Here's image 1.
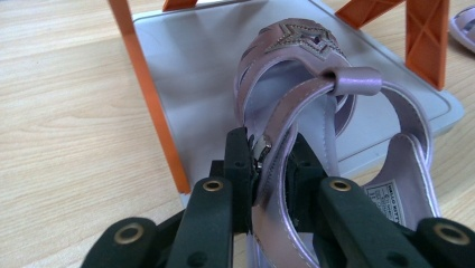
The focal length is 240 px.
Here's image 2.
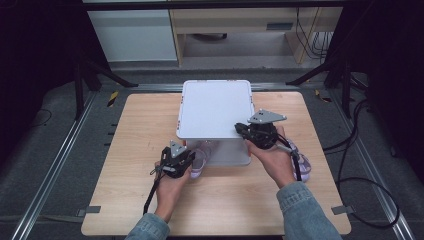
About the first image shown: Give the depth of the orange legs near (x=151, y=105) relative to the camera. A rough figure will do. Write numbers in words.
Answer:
one hundred twenty-six millimetres
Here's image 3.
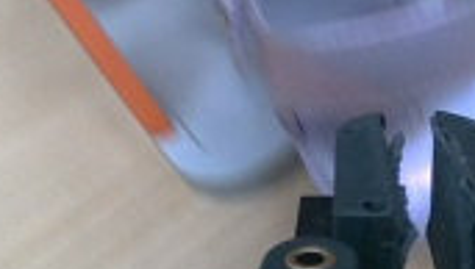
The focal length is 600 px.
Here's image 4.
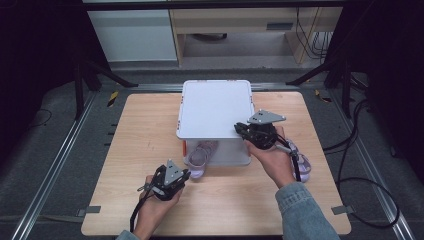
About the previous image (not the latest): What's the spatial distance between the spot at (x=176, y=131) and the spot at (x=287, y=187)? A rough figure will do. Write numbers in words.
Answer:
thirty-nine millimetres
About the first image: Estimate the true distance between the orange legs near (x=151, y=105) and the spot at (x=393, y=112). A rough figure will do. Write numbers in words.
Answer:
one hundred eighty-nine millimetres
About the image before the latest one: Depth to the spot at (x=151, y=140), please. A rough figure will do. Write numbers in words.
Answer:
two hundred nine millimetres
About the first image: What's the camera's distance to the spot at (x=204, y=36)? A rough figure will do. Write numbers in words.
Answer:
two hundred fifty-six millimetres
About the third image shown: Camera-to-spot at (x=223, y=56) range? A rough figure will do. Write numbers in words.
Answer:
two hundred ten millimetres
